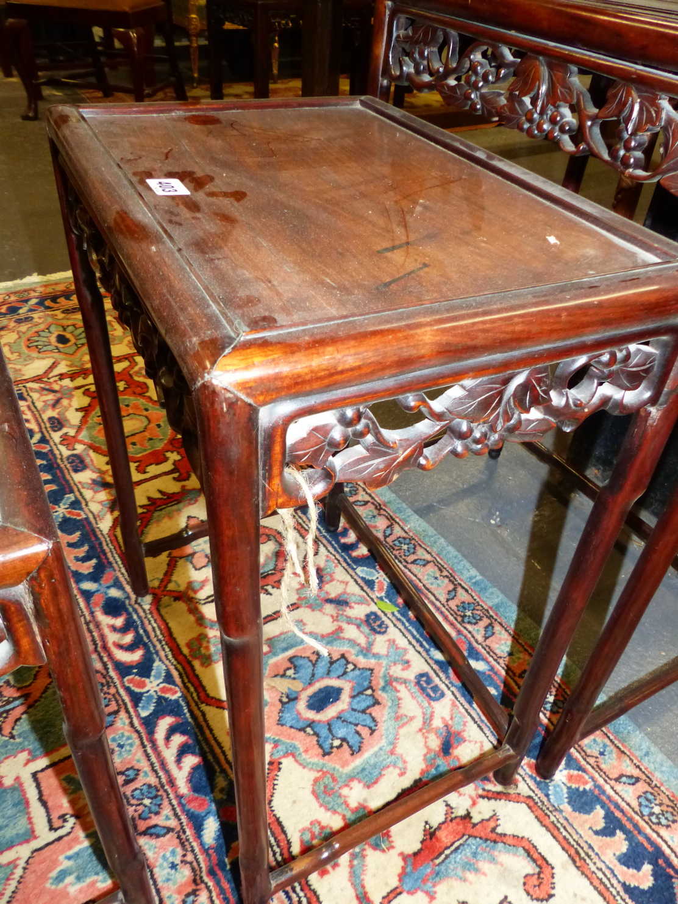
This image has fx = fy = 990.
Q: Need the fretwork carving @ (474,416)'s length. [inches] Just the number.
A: 11.8
